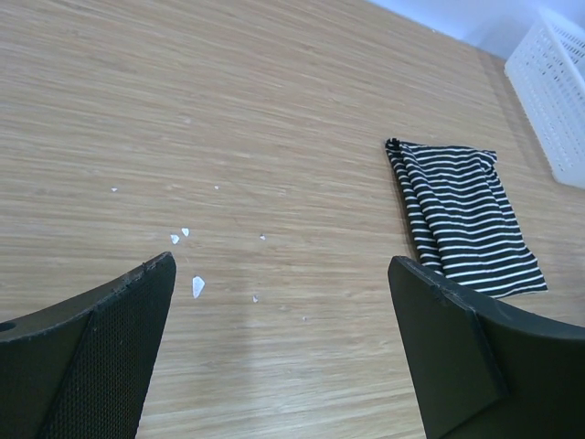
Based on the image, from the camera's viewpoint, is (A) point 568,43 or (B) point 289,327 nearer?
(B) point 289,327

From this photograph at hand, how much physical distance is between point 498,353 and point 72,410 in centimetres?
9.4

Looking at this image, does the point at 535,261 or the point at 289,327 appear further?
the point at 535,261

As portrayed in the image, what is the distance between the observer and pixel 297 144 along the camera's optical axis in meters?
0.38

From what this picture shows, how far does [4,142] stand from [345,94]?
352 mm

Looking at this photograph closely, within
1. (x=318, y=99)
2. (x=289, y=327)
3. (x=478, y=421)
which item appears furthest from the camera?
(x=318, y=99)

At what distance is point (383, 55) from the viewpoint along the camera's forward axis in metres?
0.53

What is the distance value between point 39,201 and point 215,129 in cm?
15.7

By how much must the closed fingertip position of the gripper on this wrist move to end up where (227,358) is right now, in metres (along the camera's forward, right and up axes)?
(0.109, -0.045, -0.081)

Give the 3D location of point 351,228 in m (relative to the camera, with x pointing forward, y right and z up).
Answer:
(0.361, 0.058, -0.007)

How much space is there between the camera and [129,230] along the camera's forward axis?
26.7 centimetres

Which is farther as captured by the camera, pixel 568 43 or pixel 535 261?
pixel 568 43

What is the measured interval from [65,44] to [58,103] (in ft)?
0.22

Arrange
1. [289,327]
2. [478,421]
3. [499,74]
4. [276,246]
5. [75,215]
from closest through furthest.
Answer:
[478,421], [75,215], [289,327], [276,246], [499,74]

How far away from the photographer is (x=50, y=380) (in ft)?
0.23

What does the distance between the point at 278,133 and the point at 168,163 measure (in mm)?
120

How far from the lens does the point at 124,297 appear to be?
103 millimetres

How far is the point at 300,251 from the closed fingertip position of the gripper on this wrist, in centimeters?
17.5

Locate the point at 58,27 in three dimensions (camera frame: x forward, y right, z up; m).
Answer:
(0.314, -0.207, 0.171)

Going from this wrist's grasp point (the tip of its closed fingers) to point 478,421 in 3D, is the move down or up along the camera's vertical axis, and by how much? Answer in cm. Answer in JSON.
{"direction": "down", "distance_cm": 3.0}

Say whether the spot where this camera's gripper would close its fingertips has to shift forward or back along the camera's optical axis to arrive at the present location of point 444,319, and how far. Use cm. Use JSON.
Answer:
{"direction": "back", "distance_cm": 4.6}

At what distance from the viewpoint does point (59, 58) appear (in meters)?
0.30

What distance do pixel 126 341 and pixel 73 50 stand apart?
31.2 centimetres

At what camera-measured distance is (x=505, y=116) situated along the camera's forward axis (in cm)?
61.9

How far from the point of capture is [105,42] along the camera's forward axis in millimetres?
329

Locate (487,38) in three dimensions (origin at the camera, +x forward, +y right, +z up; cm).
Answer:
(70.8, 38.8, 36.5)

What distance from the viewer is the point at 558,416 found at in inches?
2.48
